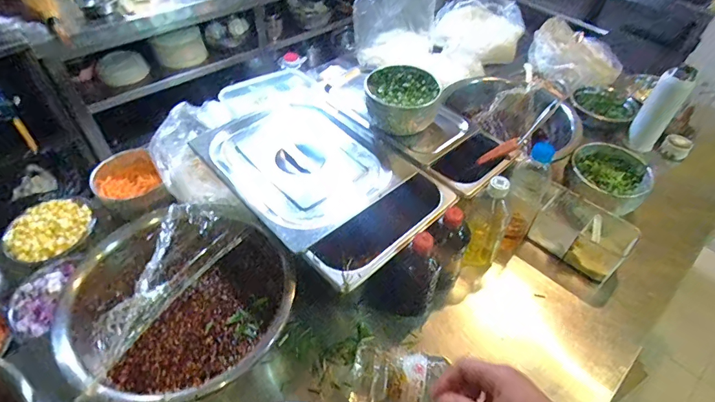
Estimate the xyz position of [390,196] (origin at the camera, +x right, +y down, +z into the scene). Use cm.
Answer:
(5.2, -0.7, 65.1)

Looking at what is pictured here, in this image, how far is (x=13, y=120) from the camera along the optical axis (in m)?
1.462

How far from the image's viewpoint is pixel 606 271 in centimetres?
70.9

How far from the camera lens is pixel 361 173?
0.701m

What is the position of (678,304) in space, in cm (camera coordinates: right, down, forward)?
(107.1, 34.6, 136.4)

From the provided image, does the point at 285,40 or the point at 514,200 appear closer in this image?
the point at 514,200

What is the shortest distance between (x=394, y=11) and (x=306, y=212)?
970mm

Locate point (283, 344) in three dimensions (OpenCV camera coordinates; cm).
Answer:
(-11.5, 22.4, 65.0)

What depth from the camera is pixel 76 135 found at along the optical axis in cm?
160.9

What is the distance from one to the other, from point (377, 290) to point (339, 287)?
12.0cm

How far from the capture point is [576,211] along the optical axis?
77.6 cm

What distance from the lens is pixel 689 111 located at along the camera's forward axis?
1.032m

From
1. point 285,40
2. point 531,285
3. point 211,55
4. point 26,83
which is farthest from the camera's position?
point 285,40

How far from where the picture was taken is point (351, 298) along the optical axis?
26.32 inches

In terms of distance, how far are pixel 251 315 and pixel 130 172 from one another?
0.547 meters

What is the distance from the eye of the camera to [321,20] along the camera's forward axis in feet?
7.608

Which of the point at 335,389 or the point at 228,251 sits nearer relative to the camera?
the point at 335,389

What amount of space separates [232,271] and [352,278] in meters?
0.216

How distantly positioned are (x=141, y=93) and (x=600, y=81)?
1.873 meters

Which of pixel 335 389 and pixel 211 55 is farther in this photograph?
pixel 211 55

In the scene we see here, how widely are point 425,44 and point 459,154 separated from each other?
0.675m

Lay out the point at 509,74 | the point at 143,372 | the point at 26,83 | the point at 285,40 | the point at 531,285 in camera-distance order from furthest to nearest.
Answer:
the point at 285,40 → the point at 26,83 → the point at 509,74 → the point at 531,285 → the point at 143,372

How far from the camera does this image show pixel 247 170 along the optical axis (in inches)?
27.65
